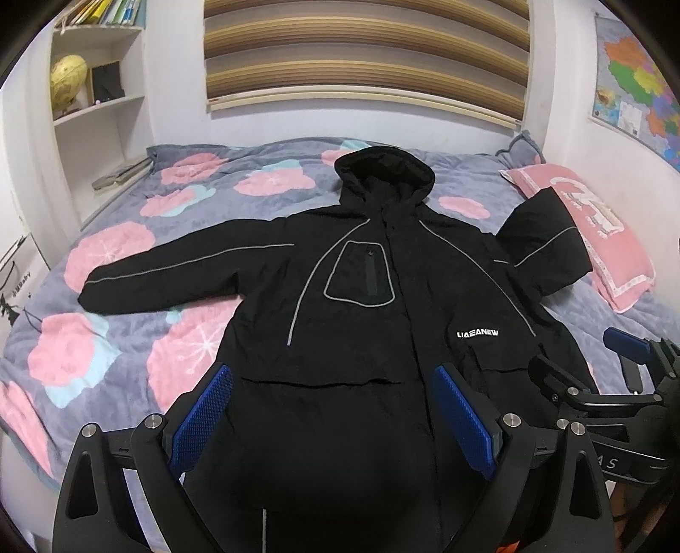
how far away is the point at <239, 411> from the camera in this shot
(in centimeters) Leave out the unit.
23.6

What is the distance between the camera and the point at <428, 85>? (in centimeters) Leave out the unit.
74.6

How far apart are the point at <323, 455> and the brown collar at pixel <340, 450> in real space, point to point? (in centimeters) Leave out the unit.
no brown collar in view

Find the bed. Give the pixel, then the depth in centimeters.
<128, 323>, 33.3 cm

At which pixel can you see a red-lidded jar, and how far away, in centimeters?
not in the image

